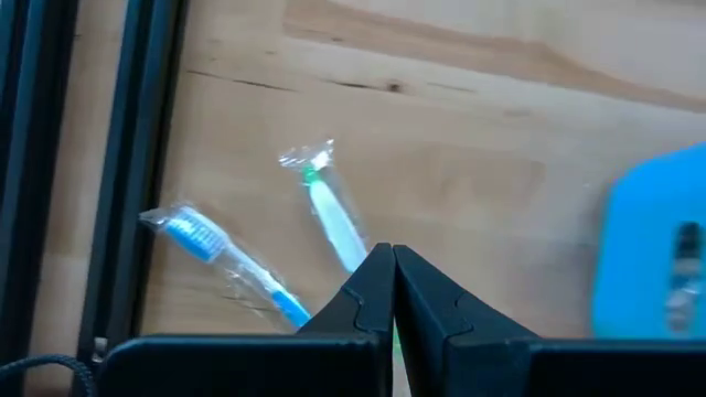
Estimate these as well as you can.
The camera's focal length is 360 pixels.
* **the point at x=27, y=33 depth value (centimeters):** 16.8
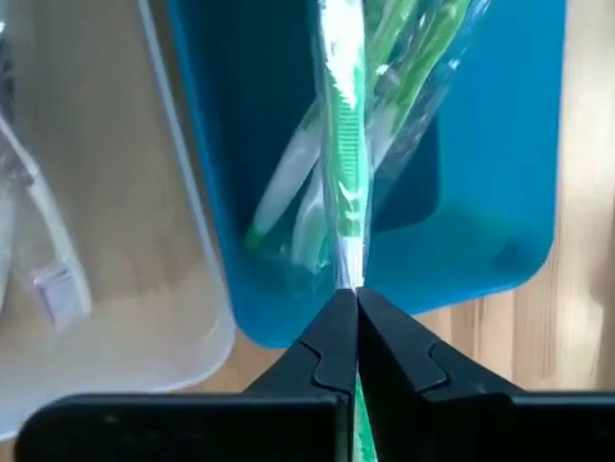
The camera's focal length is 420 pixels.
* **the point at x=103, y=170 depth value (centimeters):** 17.1
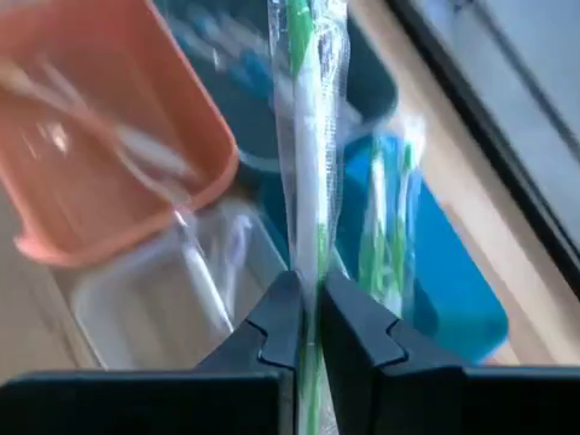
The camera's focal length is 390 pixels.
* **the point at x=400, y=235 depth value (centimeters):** 30.2
